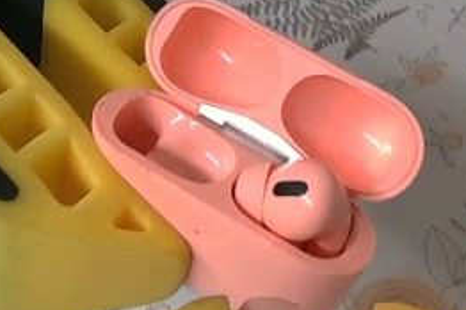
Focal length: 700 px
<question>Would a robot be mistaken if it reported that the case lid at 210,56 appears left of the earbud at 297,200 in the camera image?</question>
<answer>No</answer>
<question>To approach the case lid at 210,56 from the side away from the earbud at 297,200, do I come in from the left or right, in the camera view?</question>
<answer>Left</answer>
